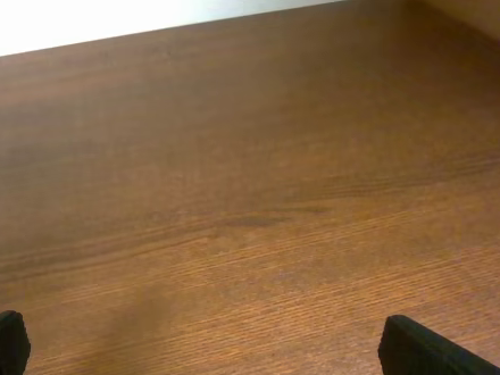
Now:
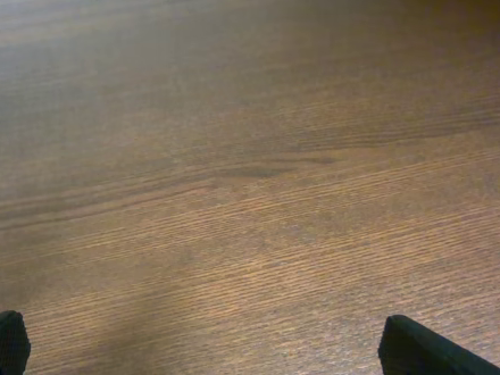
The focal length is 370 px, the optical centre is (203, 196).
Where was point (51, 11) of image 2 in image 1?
[65, 69]
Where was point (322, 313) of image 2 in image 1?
[316, 356]
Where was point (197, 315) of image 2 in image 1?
[201, 359]
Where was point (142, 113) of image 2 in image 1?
[149, 165]
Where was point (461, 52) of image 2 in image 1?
[442, 105]
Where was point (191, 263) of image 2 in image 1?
[195, 309]
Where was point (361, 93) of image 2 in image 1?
[350, 145]
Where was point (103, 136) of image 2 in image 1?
[114, 188]
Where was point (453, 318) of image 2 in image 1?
hidden
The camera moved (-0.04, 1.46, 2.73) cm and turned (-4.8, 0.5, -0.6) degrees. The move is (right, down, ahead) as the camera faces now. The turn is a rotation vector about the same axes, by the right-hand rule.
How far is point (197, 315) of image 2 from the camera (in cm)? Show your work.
In image 1: (201, 359)
Lens distortion: small
Without the rotation = (201, 359) rotated by (4.8, -0.5, 0.6) degrees = (196, 323)
Shift in y = 323 - 315 = 8 px, too small to triangulate
Depth by eye ~ 22.3 cm
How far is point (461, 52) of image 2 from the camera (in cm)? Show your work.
In image 1: (442, 105)
Lens distortion: small
Without the rotation = (442, 105) rotated by (4.8, -0.5, 0.6) degrees = (444, 75)
Shift in y = 75 - 52 = 23 px
Pixels from centre = 75 - 196 = -121 px
Depth = (focal length * move down - pixels from centre * move ahead) / shift = (370 * 1.46 - (-121) * 2.73) / 23 = (540.2 - (-330.33)) / 23 = 870.53 / 23 = 37.8 cm
